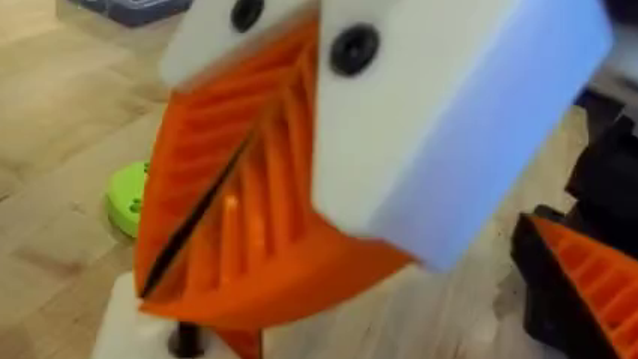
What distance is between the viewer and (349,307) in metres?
0.397

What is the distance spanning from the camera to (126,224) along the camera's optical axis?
0.378m

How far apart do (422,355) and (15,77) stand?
0.452 m

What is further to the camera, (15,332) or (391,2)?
(15,332)

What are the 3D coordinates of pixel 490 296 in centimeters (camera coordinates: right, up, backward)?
(13.8, -9.6, -45.8)

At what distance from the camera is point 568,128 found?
2.724 ft

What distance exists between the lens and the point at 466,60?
0.333ft

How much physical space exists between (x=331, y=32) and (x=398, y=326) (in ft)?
1.026

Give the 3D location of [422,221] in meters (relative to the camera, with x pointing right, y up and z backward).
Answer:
(0.020, -0.008, -0.110)

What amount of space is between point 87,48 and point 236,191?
0.549m

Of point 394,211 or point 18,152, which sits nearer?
point 394,211

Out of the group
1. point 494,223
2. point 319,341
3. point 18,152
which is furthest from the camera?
point 494,223

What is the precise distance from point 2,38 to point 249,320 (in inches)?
22.94

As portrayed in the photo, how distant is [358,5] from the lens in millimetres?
119

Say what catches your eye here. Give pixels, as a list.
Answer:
- clear plastic box [140, 6]

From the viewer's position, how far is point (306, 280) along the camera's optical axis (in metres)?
0.119

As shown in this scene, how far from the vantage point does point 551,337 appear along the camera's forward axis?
0.425 meters

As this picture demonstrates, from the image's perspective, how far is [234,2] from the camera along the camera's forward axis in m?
0.157
